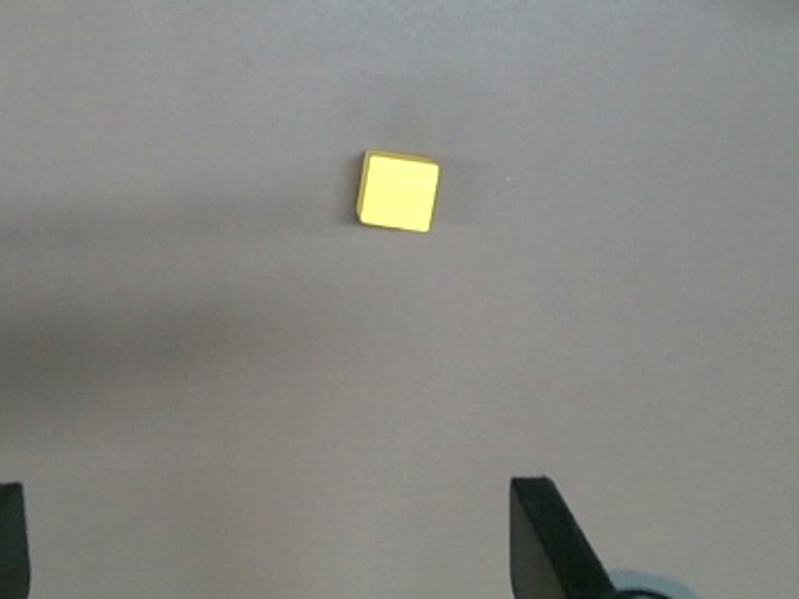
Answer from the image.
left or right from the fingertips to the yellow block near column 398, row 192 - right
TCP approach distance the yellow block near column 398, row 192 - 43 cm
